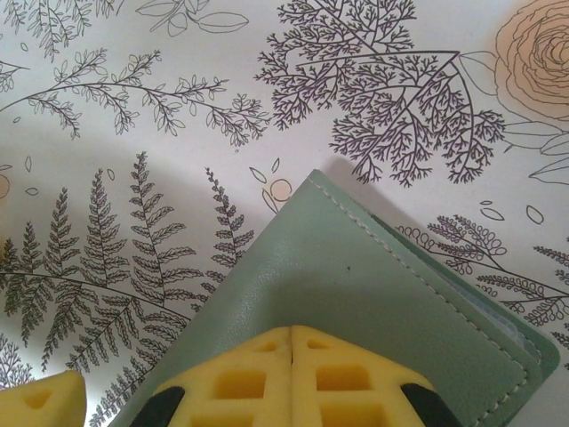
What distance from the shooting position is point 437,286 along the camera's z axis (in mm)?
81

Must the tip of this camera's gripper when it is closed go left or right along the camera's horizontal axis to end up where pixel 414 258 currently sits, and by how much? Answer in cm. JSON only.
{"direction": "right", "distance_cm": 2.9}

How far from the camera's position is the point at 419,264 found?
0.082m

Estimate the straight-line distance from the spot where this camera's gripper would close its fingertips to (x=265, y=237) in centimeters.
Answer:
3.0

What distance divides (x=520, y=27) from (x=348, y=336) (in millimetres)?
92

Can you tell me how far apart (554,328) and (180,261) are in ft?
0.330

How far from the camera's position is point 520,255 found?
0.085 metres

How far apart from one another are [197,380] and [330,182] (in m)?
0.056

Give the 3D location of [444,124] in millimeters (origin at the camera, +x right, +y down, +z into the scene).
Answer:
(42, -24, 92)

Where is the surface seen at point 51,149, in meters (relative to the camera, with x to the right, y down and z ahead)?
(-0.086, -0.023, 0.125)

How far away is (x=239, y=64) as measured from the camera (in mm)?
109

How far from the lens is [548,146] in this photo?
85 millimetres

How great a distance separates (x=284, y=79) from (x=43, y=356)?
0.122 metres

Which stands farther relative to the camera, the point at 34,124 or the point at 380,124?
the point at 34,124

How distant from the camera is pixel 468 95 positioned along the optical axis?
0.299 feet

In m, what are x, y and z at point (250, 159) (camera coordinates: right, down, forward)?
(-0.011, -0.016, 0.105)

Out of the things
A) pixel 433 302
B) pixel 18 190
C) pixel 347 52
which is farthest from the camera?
pixel 18 190

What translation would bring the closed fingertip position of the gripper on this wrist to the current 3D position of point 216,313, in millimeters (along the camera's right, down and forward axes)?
(-21, -8, 4)

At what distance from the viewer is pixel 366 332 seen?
0.085 metres

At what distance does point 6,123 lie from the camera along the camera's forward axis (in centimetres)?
13.2

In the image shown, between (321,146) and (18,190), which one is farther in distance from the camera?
(18,190)

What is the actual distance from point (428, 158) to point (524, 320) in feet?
0.151

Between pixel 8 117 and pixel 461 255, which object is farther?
pixel 8 117

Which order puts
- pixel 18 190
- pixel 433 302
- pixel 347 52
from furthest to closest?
pixel 18 190
pixel 347 52
pixel 433 302

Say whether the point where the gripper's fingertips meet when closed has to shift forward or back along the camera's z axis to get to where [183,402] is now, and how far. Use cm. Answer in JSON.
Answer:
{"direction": "back", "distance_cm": 3.4}

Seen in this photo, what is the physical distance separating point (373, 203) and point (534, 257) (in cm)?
4.1

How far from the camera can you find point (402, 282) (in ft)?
0.272
